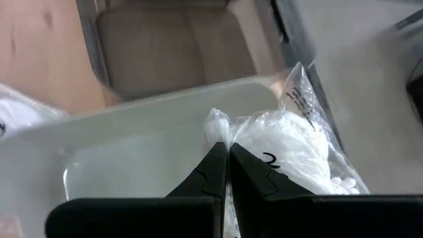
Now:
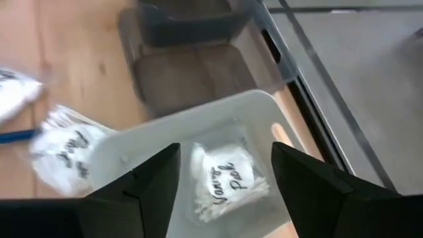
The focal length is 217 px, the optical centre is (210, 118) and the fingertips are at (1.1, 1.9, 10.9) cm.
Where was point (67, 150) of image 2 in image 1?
out of view
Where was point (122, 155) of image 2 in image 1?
[60, 149]
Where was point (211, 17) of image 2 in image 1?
out of view
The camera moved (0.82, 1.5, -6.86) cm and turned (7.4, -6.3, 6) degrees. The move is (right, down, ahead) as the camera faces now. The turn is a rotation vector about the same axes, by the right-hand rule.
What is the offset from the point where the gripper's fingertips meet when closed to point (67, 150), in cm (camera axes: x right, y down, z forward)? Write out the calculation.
In image 1: out of view, so can't triangulate
Depth: about 22.5 cm
Right of the camera: about -15.1 cm
Down from the camera: about 3.4 cm
Offset = (right, down, depth) - fingertips = (-15.1, 3.4, 22.5) - (1.1, 1.9, 10.9) = (-16.2, 1.5, 11.6) cm
Is that point where the fingertips would close? no
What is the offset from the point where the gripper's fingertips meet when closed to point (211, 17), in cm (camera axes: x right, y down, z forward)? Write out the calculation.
In image 1: out of view, so can't triangulate
Depth: about 30.4 cm
Right of the camera = (x - centre x) * depth / focal length = (211 - 210) * 30.4 / 217 = 0.1 cm
Down from the camera = (y - centre y) * depth / focal length = (17 - 118) * 30.4 / 217 = -14.1 cm
Offset = (right, down, depth) - fingertips = (0.1, -14.1, 30.4) - (1.1, 1.9, 10.9) = (-1.0, -16.0, 19.5) cm
Is that point where the fingertips would close? no
